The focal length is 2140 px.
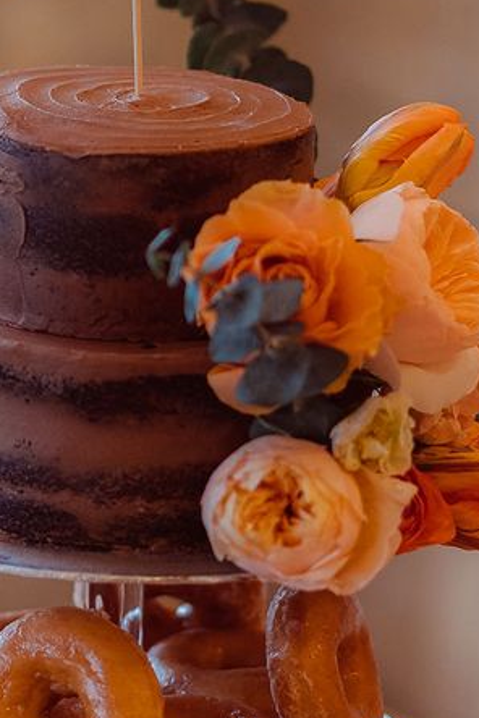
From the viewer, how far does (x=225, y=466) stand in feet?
3.44

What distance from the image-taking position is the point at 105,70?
48.5 inches

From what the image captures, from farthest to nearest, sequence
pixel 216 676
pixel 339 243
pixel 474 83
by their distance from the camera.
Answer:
pixel 474 83
pixel 216 676
pixel 339 243

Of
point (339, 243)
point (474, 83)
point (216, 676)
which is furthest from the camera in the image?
point (474, 83)

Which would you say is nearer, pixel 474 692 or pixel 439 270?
pixel 439 270

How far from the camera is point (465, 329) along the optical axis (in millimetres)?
1084

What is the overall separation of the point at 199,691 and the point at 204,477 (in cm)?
16

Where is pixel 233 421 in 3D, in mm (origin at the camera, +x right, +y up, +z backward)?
(-3, -32, -1107)

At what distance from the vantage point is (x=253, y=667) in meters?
1.27

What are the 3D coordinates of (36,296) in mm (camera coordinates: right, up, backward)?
(-106, 33, -1113)

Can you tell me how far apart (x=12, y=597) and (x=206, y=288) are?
1.50 m

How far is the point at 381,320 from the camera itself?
1.03 meters

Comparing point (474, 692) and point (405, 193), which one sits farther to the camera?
point (474, 692)

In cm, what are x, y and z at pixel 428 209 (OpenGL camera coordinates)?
(9, 8, -108)

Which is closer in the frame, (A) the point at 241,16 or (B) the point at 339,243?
(B) the point at 339,243

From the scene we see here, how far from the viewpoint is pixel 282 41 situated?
8.19 ft

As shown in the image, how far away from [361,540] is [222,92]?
0.28 m

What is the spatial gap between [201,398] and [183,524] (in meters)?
0.07

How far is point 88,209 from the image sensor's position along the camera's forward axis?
1087 millimetres

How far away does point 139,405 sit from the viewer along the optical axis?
1090 mm

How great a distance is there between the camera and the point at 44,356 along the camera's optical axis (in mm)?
1092

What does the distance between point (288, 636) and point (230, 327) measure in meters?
0.22

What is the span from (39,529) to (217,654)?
0.22 m
